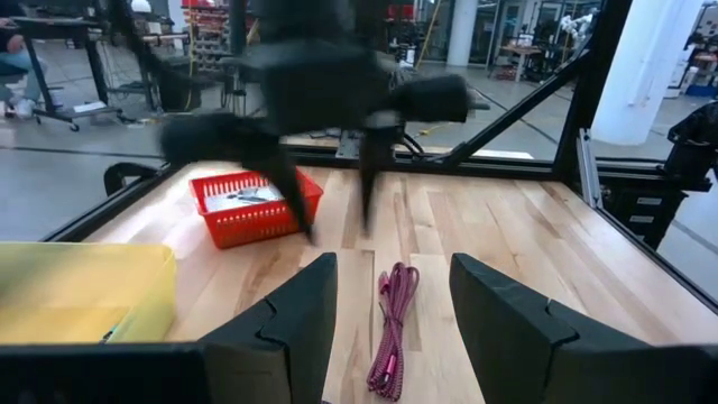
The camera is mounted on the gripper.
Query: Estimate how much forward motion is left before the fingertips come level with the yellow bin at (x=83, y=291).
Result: About 19.4 cm.
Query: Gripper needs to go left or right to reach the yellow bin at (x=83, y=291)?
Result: Left.
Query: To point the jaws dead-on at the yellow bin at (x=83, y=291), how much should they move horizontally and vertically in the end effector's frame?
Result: 27.6 cm to the left / 14.3 cm down.
